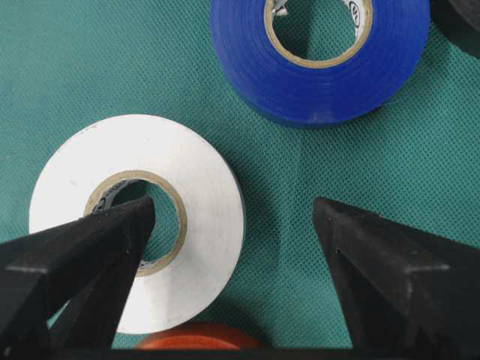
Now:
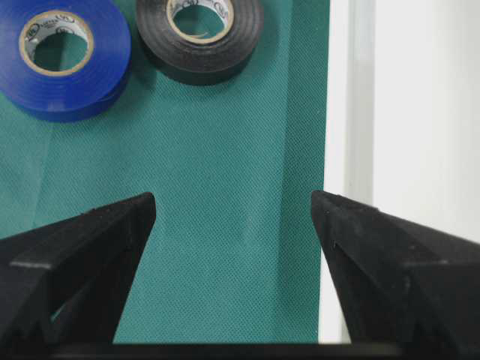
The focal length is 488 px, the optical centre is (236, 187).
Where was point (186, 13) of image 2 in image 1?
out of view
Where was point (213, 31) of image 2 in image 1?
out of view
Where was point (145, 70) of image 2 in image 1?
[433, 45]
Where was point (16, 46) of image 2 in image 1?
[260, 23]
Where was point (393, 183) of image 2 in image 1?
out of view
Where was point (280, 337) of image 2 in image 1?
out of view
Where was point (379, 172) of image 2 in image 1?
out of view
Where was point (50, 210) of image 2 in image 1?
[299, 253]
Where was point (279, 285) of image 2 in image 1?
out of view
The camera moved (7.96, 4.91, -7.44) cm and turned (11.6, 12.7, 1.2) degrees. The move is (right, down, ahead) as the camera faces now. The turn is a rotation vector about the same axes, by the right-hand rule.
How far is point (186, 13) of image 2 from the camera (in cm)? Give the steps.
Same point in image 1: out of view, so can't triangulate
Depth ≈ 27.8 cm
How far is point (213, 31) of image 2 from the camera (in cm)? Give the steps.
Same point in image 1: out of view, so can't triangulate
Depth ≈ 27.8 cm
